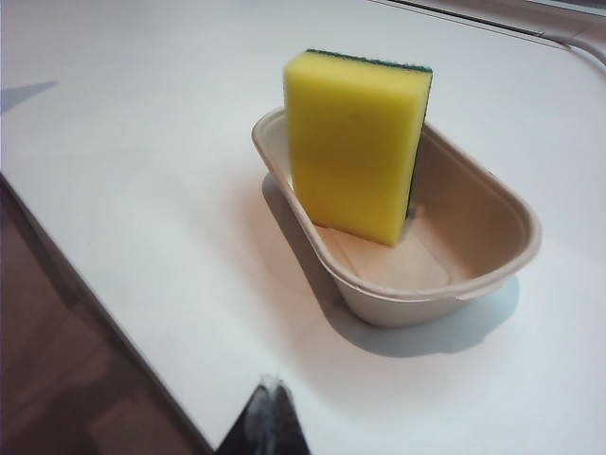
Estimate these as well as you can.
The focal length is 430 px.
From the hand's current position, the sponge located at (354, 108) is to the right.
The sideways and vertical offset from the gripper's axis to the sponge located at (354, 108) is 2.8 cm right and 2.1 cm up.
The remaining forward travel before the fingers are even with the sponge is 14.8 cm.
